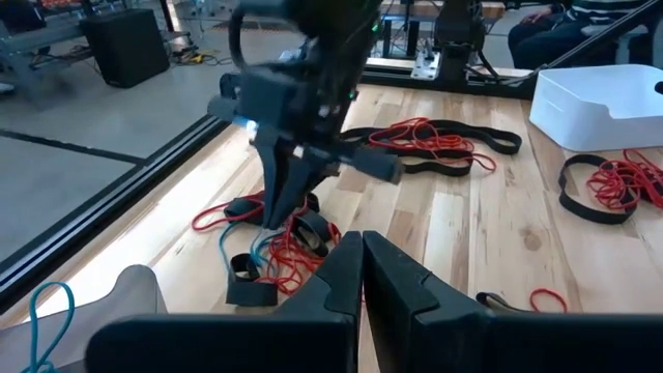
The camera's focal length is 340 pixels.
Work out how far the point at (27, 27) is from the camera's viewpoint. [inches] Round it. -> approx. 106 in
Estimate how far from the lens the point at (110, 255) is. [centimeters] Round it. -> approx. 36 cm
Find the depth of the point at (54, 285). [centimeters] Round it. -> approx. 33 cm
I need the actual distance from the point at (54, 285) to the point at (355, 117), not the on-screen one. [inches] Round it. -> approx. 19 in
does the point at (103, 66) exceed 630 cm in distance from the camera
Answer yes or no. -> no
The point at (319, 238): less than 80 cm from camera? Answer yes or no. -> yes
